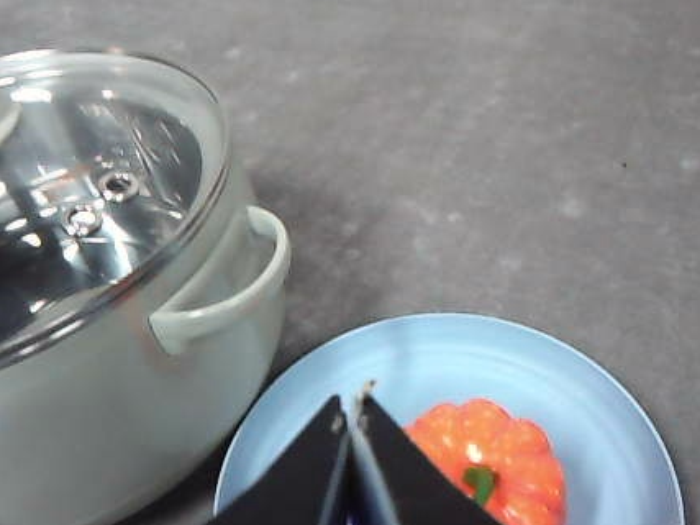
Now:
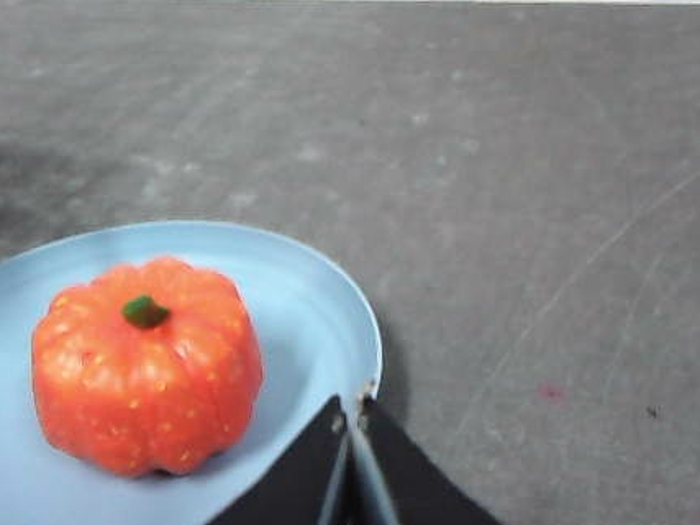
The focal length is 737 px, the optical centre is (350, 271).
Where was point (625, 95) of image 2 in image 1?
out of view
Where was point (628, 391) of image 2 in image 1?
out of view
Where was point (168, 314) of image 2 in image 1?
[498, 479]
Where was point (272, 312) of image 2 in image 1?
[557, 419]
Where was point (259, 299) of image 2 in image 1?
[543, 402]
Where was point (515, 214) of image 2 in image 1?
out of view
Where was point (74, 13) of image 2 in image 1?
out of view
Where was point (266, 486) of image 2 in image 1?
on the gripper
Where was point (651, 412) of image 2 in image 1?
out of view
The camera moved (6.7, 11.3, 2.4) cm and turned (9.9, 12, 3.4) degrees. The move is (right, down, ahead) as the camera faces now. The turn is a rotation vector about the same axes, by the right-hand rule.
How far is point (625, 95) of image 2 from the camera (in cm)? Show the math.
Same point in image 1: out of view, so can't triangulate
Depth ≈ 51.8 cm
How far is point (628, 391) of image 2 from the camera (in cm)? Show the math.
Same point in image 1: out of view, so can't triangulate
Depth ≈ 29.1 cm
